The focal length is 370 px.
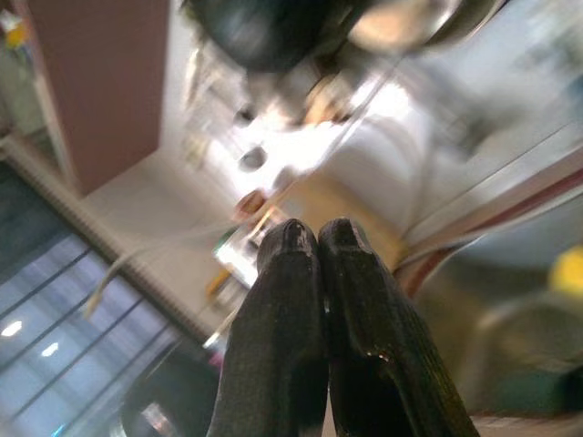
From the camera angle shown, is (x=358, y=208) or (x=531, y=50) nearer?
(x=531, y=50)

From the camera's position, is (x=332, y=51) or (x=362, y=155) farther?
(x=362, y=155)

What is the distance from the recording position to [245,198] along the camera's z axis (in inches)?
35.02

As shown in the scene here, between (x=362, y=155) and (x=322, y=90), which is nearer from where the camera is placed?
(x=322, y=90)

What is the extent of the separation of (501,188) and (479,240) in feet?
0.329

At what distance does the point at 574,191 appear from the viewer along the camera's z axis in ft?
1.460

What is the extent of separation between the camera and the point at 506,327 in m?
0.602

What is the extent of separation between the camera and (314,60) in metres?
0.522

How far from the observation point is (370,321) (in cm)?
6.1

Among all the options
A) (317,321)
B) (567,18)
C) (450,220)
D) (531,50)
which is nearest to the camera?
(317,321)

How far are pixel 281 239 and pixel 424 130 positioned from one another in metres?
0.605

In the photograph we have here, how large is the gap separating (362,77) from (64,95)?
0.564 m

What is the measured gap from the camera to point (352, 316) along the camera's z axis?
0.063 m

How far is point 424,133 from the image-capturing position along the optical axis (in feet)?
2.050

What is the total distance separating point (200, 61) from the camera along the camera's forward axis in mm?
824

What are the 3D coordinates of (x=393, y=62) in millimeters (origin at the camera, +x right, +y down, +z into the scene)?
(161, -240, 574)

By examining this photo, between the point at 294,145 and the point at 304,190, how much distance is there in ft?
0.452

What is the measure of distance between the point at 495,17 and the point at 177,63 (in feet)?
2.267

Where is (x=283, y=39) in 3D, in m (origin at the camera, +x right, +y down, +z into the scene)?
(-0.010, -0.232, 0.484)

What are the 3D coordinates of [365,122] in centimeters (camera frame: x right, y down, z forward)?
(13.9, -17.3, 68.4)

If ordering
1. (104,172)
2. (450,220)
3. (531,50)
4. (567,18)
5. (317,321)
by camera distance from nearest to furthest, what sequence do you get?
(317,321) → (567,18) → (531,50) → (450,220) → (104,172)

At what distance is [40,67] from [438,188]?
730 millimetres

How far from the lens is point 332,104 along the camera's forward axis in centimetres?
46.0
